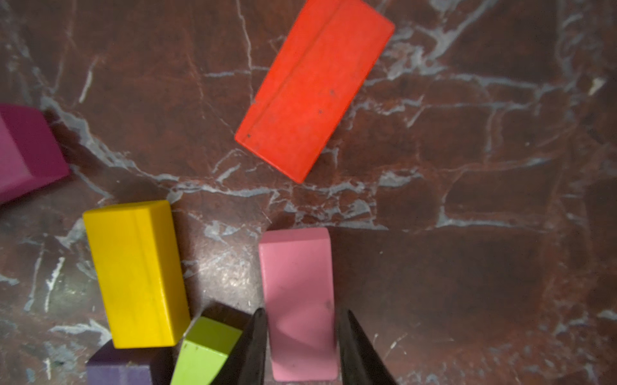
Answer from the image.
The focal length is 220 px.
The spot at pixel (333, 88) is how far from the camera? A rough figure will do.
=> ~0.08 m
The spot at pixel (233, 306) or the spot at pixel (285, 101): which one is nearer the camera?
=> the spot at pixel (285, 101)
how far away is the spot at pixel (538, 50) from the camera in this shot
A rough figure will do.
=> ~0.08 m
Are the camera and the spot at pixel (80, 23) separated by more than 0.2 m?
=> no
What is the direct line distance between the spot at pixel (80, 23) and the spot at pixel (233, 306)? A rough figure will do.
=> ~0.13 m
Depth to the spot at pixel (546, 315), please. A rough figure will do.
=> ~0.10 m
